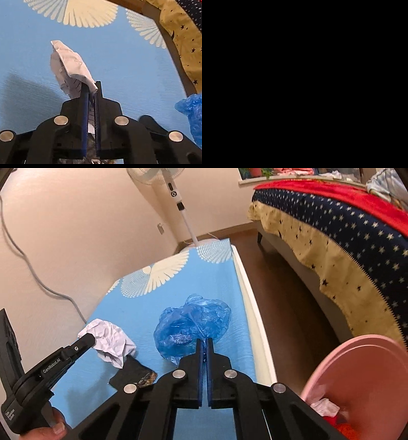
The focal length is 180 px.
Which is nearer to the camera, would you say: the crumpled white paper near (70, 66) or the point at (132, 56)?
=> the crumpled white paper near (70, 66)
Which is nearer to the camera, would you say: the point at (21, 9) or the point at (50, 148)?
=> the point at (50, 148)
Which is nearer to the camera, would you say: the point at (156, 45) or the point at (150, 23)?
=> the point at (156, 45)
